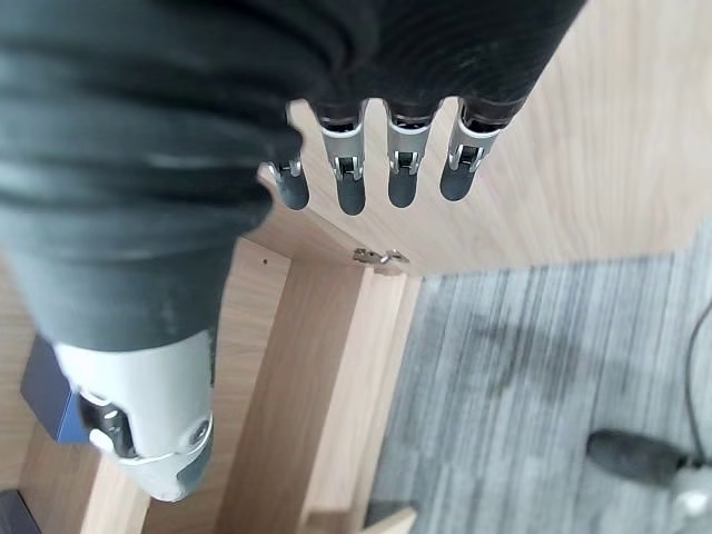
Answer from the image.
extra depth of the spot at [345, 294] over the spot at [589, 398]: 20 cm
the spot at [694, 399] / the spot at [345, 294] distance: 56 cm
closest between the spot at [316, 289] and the spot at [674, 392]: the spot at [674, 392]
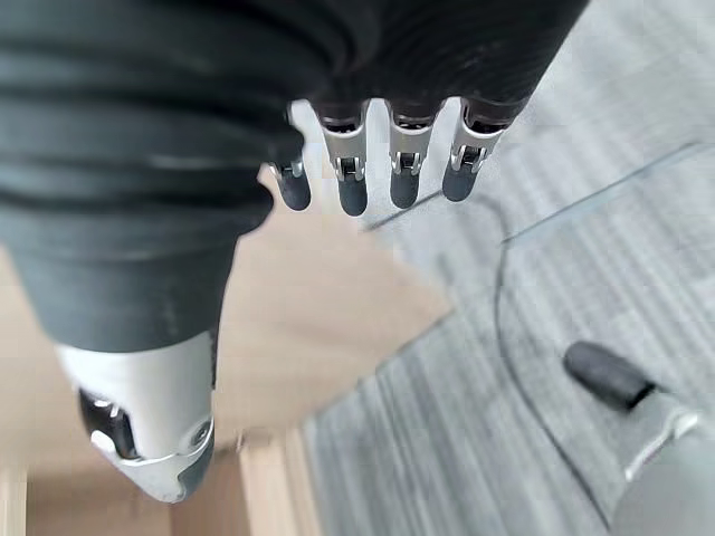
extra depth of the spot at [265, 441] over the spot at [41, 105]: 68 cm
the spot at [673, 150] / the spot at [265, 441] distance: 90 cm
closest between the spot at [212, 379] and the spot at [650, 380]: the spot at [212, 379]
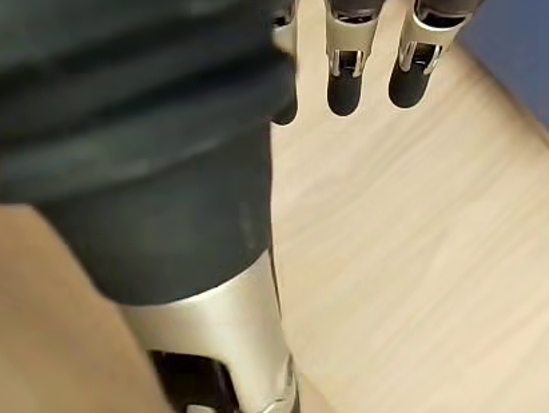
the spot at [306, 141] / the spot at [480, 141] distance: 20 cm
